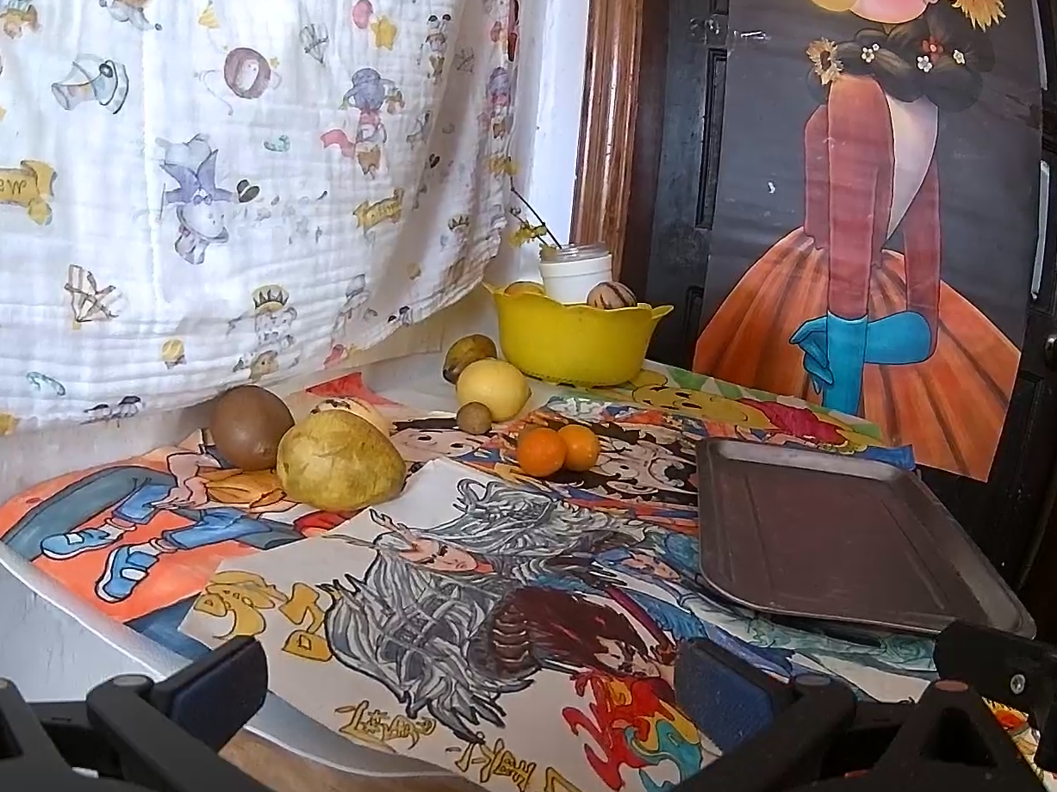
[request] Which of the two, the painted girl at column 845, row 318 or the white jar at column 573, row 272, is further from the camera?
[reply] The painted girl
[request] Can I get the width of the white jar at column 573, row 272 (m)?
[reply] 0.079 m
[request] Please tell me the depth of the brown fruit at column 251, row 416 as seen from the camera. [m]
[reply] 0.383 m
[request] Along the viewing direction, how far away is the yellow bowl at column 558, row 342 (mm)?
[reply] 670 mm
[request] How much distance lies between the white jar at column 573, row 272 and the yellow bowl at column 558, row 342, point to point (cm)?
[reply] 8.1 cm
